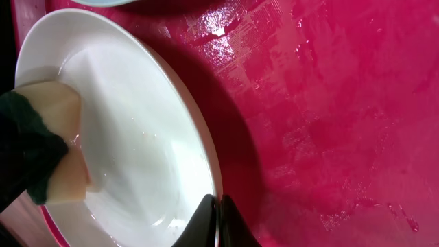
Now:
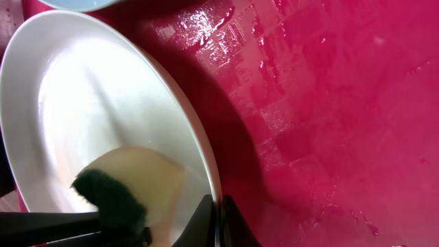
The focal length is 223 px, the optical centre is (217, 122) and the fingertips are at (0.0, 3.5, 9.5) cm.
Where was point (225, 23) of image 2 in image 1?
[260, 3]
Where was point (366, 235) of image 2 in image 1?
[404, 231]
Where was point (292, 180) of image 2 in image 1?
[324, 170]
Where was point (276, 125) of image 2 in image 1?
[310, 113]
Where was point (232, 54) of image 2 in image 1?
[267, 36]
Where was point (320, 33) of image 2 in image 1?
[369, 12]
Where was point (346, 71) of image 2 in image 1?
[395, 53]
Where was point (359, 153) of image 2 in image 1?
[403, 143]
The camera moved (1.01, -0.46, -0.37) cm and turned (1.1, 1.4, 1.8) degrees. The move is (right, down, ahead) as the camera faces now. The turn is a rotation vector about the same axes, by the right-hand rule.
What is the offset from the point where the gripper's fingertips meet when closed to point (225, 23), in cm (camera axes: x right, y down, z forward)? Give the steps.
Match in image 1: (260, 3)
Lens distortion: small
Corrected for the turn = (260, 3) rotated by (-1.1, -1.4, -1.8) degrees = (250, 8)
Shift in x = 250 - 225 = 25 px
Pixels from centre = 250 - 217 = 33 px
Depth = (focal length * move right - pixels from centre * move ahead) / shift = (223 * 1.01 - 33 * (-0.37)) / 25 = (225.23 - (-12.21)) / 25 = 237.44 / 25 = 9.5 cm
Right of the camera = (x - centre x) * depth / focal length = (225 - 217) * 9.5 / 223 = 0.3 cm
Down from the camera = (y - centre y) * depth / focal length = (23 - 122) * 9.5 / 223 = -4.2 cm
From the fingertips = (right, down, depth) - fingertips = (0.3, -4.2, 9.5) - (0.0, 3.5, 9.5) = (0.3, -7.7, 0.0) cm
Between the fingers? no
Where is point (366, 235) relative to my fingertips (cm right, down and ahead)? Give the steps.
Match in image 1: (404, 231)
Lens distortion: small
Corrected for the turn = (404, 231) rotated by (-1.1, -1.4, -1.8) degrees = (400, 228)
Shift in x = 400 - 366 = 34 px
Pixels from centre = 400 - 217 = 183 px
Depth = (focal length * move right - pixels from centre * move ahead) / shift = (223 * 1.01 - 183 * (-0.37)) / 34 = (225.23 - (-67.71)) / 34 = 292.94 / 34 = 8.6 cm
Right of the camera = (x - centre x) * depth / focal length = (366 - 217) * 8.6 / 223 = 5.7 cm
Down from the camera = (y - centre y) * depth / focal length = (235 - 122) * 8.6 / 223 = 4.4 cm
From the fingertips = (right, down, depth) - fingertips = (5.7, 4.4, 8.6) - (0.0, 3.5, 9.5) = (5.7, 0.9, -0.9) cm
Between the fingers? no
